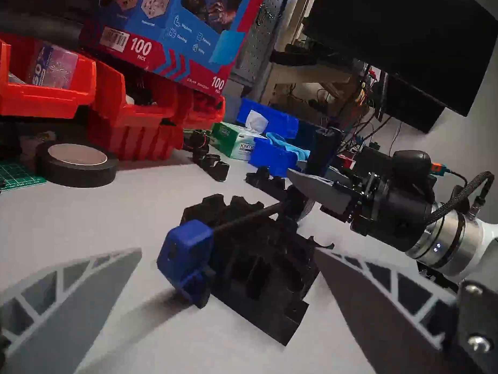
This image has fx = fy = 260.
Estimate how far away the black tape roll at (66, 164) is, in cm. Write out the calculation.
True span: about 10.3 cm
Opposite edges: (35, 162), (117, 167)
Apparent span = sqrt((117 - 35)^2 + (167 - 162)^2) = 82 px
Depth = focal length * true span / apparent span = 260 * 10.3 / 82 = 32.7 cm
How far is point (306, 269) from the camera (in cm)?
21.7
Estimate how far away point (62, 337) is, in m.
0.064
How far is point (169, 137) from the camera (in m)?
0.494
